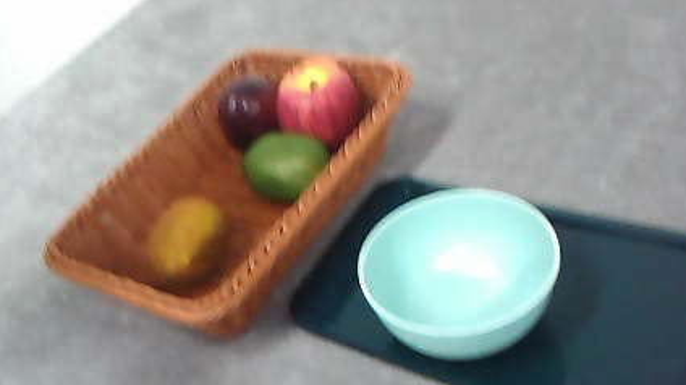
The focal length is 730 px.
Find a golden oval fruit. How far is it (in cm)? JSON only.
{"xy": [186, 238], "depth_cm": 54.2}
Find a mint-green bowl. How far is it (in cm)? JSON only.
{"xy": [460, 272], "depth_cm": 49.7}
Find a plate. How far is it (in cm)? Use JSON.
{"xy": [659, 327], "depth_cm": 44.0}
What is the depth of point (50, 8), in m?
1.358
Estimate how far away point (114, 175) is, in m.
0.600
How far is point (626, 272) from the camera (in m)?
0.474
